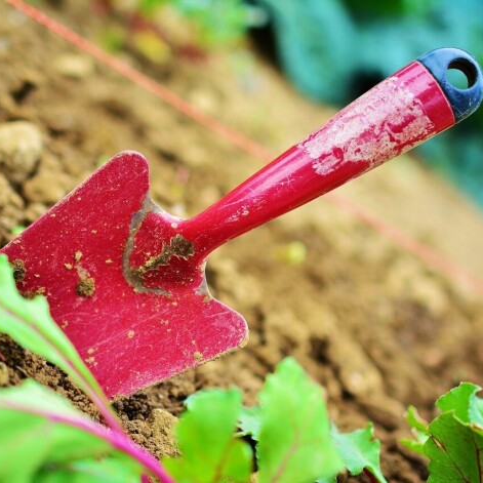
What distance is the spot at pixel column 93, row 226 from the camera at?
The camera is 40.4 cm from the spot at pixel column 93, row 226.
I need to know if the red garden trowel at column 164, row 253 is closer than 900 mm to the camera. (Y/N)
Y
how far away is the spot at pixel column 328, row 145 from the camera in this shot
It's 38.5 cm away.
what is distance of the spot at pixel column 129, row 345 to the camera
Roughly 39.5 cm from the viewpoint.
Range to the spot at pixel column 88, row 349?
Its depth is about 39.2 cm.
